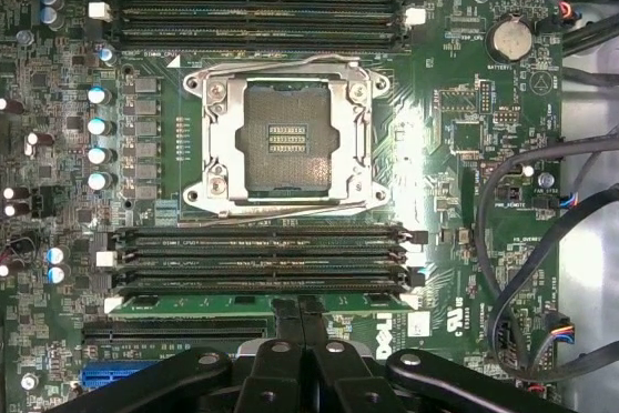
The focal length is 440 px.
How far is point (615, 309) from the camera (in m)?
0.243
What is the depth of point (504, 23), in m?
0.217
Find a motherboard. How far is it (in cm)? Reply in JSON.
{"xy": [448, 129], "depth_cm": 22.3}
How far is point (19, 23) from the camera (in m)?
0.213
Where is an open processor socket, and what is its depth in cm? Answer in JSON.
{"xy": [287, 142], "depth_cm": 21.7}
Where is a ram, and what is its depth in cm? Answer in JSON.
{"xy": [261, 301], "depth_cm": 20.7}
